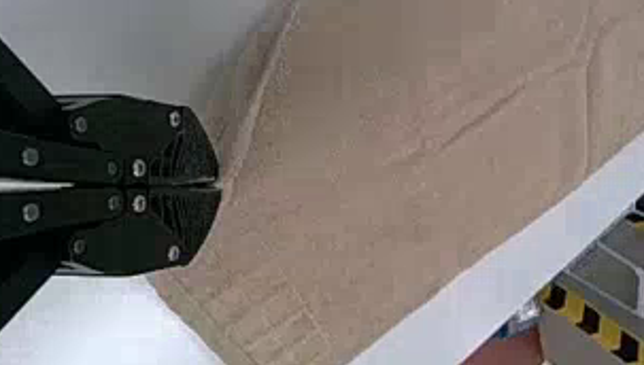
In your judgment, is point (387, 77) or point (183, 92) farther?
point (387, 77)

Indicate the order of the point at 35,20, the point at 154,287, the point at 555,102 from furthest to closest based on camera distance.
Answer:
the point at 555,102 > the point at 154,287 > the point at 35,20

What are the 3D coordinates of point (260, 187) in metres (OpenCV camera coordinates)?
(-0.039, 0.003, 0.310)

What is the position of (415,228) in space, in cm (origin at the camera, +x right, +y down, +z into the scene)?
(8.1, 4.0, 39.3)

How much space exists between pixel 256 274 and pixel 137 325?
0.266 ft

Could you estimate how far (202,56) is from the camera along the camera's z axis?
26.3 cm

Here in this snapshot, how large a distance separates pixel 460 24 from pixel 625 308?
2.109 metres

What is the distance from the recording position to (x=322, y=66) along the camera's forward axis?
0.963 feet

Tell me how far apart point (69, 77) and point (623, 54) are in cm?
47.3

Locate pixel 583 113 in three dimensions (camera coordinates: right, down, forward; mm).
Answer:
(263, -70, 437)

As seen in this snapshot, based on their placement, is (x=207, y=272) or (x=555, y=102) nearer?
(x=207, y=272)

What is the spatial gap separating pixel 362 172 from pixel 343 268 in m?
0.084

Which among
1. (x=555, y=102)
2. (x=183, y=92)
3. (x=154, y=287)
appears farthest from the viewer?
(x=555, y=102)

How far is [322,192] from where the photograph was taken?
33.3cm

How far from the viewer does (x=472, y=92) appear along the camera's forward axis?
14.07 inches

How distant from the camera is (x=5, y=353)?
28.0 cm

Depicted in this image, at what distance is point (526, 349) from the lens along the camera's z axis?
2.512 meters

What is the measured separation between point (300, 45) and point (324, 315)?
8.61 inches

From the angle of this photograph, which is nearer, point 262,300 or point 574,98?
point 262,300

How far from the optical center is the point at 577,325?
6.590 ft

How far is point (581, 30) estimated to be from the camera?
1.267ft

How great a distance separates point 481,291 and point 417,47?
294 millimetres

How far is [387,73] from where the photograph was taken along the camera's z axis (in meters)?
0.316
